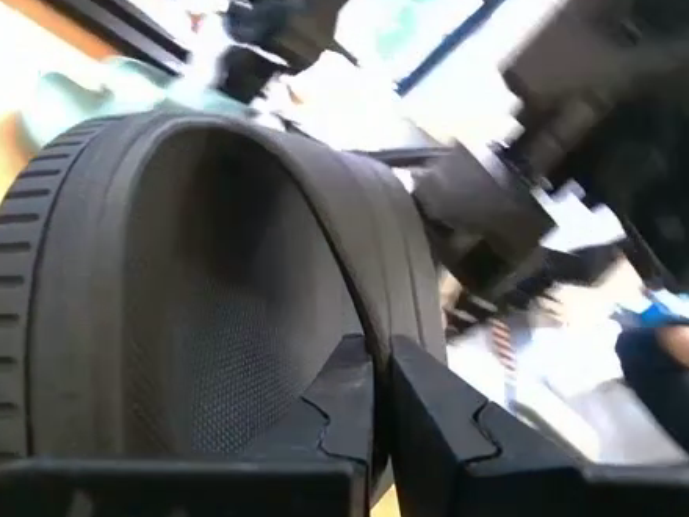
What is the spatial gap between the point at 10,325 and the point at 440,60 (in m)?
3.590

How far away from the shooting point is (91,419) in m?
0.082

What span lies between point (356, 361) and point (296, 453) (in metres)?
0.030

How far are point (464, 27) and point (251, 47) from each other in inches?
120.15

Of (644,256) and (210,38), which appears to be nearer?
(644,256)

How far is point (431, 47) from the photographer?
11.012 feet

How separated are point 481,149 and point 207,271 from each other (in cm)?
12.7

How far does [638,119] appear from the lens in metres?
0.202

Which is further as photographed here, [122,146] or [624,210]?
[624,210]

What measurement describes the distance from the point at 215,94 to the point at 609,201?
473mm

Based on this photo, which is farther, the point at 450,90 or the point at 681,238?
the point at 450,90

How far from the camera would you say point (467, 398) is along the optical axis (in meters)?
0.073

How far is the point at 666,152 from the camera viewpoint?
20.6cm

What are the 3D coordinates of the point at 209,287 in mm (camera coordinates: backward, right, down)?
(-145, -40, 8)

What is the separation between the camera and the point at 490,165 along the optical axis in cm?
20.8

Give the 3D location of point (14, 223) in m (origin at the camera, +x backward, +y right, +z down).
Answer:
(-0.093, -0.063, -0.007)

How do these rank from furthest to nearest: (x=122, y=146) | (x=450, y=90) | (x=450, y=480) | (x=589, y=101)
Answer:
(x=450, y=90), (x=589, y=101), (x=122, y=146), (x=450, y=480)

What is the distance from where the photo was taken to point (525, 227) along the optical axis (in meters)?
0.219

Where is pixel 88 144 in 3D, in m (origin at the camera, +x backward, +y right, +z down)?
(-0.108, -0.056, -0.025)

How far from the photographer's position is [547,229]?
0.217 metres

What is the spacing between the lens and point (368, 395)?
7.3 centimetres

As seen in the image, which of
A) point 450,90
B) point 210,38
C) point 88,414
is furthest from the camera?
point 450,90

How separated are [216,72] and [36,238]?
0.537m
